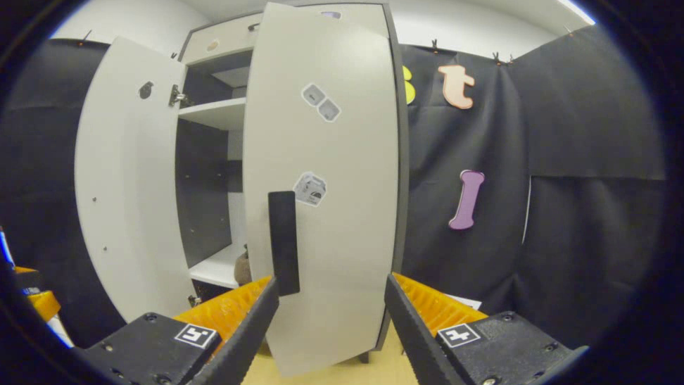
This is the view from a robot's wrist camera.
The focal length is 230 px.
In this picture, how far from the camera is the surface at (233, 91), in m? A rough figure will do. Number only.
0.63
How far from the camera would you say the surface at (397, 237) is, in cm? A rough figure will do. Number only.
39
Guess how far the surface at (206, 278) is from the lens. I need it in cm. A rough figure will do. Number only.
44
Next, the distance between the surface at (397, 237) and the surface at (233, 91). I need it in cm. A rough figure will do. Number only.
71
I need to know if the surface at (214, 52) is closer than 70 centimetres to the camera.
Yes.
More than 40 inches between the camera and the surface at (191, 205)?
No.
